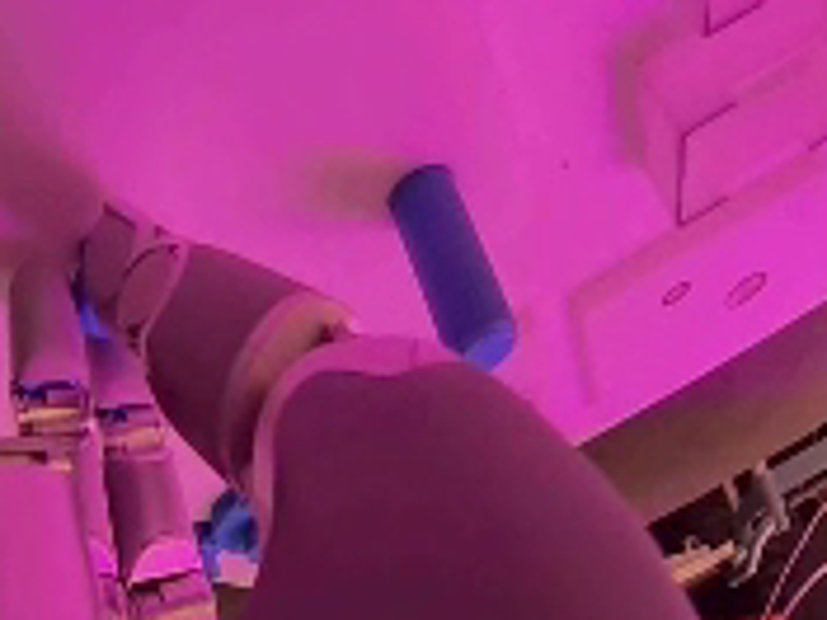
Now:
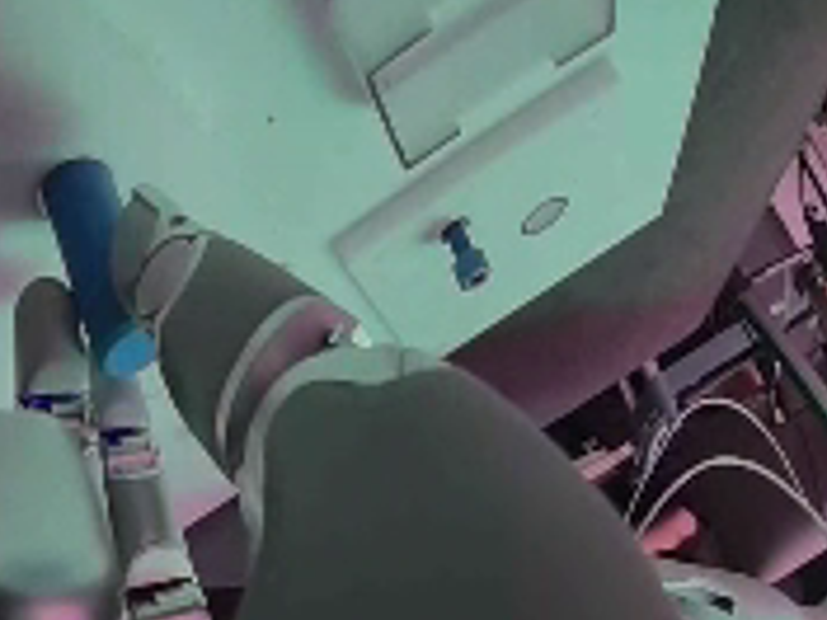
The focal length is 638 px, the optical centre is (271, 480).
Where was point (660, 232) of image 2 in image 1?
[822, 317]
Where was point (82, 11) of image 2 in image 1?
[466, 25]
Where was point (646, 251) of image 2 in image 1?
[808, 334]
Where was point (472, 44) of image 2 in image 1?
[752, 123]
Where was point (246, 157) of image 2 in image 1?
[541, 196]
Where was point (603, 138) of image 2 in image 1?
[805, 222]
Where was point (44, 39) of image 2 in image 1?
[429, 43]
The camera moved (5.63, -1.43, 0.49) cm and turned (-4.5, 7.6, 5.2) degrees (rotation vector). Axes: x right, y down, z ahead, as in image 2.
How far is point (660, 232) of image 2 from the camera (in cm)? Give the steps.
Match in image 1: (822, 317)
Lens distortion: too large to triangulate
Depth ≈ 34.1 cm
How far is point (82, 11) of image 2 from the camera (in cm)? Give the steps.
Match in image 1: (466, 25)
Lens distortion: too large to triangulate
Depth ≈ 11.1 cm
